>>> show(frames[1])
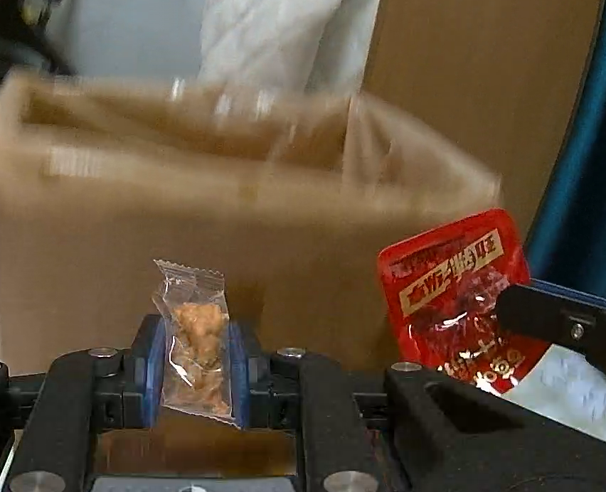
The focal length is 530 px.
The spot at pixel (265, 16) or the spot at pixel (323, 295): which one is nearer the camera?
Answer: the spot at pixel (323, 295)
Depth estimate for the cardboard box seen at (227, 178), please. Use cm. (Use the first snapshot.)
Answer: 22.2 centimeters
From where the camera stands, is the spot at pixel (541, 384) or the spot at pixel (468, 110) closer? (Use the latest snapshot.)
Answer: the spot at pixel (541, 384)
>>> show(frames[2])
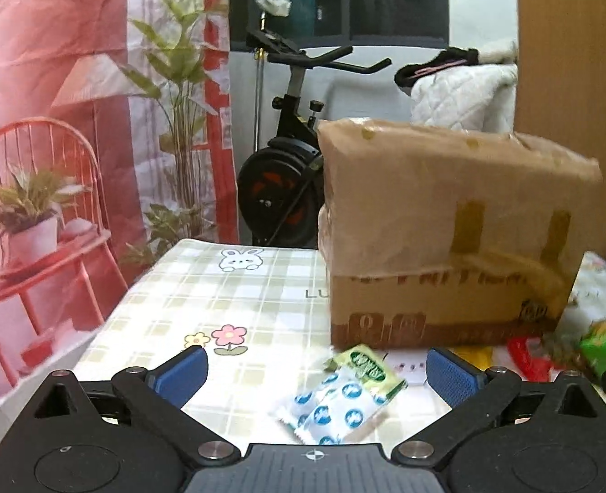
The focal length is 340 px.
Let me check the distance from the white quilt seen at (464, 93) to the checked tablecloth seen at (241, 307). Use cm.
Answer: 73.9 centimeters
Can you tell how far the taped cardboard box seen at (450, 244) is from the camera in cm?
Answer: 27.2 centimeters
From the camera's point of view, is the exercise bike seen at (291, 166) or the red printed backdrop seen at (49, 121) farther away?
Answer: the exercise bike
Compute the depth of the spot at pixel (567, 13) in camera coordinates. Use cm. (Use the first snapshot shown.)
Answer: 62.2 centimeters
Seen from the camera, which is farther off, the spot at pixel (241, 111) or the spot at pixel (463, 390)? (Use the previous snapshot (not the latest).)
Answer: the spot at pixel (241, 111)
